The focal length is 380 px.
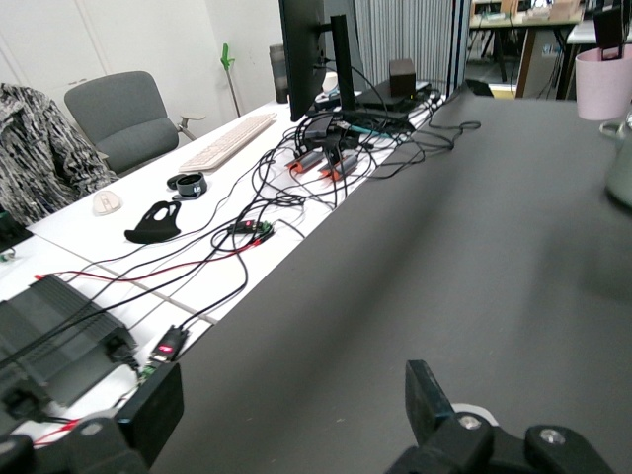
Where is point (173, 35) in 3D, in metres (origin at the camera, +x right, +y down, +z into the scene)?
(-0.842, -1.192, 2.193)

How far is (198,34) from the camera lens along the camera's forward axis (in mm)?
2320

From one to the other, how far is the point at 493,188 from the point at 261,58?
78.75 inches

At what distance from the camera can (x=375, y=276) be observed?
0.63 metres

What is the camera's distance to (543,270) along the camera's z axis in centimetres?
59.9

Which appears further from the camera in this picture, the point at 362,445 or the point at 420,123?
the point at 420,123

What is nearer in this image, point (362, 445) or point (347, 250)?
point (362, 445)

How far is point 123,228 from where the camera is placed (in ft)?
2.87

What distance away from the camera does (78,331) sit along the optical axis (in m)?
0.54

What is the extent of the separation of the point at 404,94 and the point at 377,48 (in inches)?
12.41

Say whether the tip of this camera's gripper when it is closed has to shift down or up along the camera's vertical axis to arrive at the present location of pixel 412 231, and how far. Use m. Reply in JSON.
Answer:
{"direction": "up", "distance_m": 0.081}

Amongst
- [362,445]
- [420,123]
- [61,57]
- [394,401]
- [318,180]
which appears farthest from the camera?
[61,57]

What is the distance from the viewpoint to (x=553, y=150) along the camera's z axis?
0.91m

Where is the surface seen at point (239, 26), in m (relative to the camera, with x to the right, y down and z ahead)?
(-0.484, -1.308, 2.309)

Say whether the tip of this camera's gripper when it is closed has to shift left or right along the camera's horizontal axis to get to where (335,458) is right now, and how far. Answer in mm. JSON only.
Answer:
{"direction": "right", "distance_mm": 28}

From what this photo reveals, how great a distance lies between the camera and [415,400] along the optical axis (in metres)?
0.13

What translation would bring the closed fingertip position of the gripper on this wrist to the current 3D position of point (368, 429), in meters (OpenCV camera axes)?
(0.067, 0.151, 0.269)

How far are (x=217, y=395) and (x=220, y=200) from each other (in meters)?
0.54

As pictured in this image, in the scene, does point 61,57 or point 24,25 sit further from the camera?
point 61,57

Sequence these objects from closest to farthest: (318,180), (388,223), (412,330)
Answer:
(412,330) < (388,223) < (318,180)

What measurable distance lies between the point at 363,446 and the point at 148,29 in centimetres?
238.1

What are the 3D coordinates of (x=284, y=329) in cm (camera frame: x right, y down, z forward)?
(-5.1, 13.1, 56.8)

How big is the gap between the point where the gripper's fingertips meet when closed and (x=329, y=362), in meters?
0.36

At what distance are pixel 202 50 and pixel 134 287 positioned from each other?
2.13m

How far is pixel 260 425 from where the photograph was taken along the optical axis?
0.45 m

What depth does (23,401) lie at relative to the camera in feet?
1.61

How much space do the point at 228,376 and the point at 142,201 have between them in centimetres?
63.3
